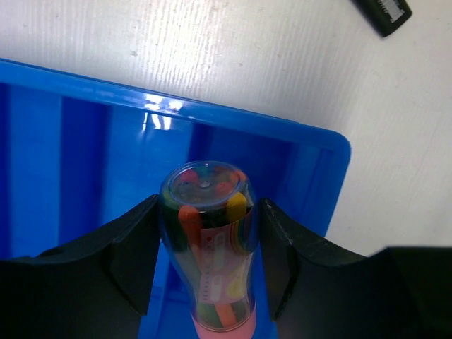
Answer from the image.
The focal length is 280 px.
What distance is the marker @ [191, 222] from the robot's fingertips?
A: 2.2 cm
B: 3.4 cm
B
